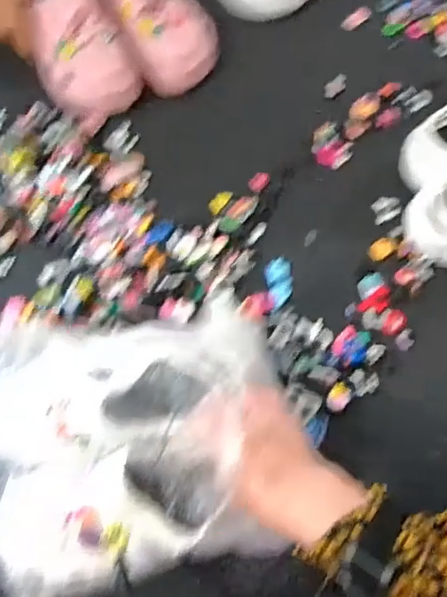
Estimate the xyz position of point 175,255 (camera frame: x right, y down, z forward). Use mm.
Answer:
(-57, -57, 700)

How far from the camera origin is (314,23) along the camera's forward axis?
87.5 cm

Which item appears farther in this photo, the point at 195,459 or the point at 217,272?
the point at 217,272

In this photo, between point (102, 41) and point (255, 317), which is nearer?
point (255, 317)

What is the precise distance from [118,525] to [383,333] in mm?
350

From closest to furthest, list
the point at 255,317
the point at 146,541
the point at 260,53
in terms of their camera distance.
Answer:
the point at 146,541 → the point at 255,317 → the point at 260,53

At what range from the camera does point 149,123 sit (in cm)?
79.7

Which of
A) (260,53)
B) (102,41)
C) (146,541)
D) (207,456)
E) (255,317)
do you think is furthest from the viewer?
(260,53)

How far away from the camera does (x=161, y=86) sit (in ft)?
2.607

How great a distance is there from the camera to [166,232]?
71.5 centimetres

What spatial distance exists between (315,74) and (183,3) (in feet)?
0.741

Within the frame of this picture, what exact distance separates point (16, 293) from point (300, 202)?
375mm

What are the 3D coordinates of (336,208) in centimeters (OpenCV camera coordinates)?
(15.6, -12.6, 73.3)

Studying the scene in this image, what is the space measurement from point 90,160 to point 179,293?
235mm

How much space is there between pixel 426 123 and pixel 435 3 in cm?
34.4

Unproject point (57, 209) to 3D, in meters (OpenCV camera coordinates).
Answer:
(-0.211, -0.119, 0.743)

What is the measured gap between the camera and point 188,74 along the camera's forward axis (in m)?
0.795

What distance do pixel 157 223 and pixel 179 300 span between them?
11.2 centimetres

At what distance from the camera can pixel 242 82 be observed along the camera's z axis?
0.843m

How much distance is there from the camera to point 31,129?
78.4 centimetres

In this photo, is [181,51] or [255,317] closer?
[255,317]

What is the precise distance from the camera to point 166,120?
0.802m

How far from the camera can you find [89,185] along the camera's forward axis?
752 mm
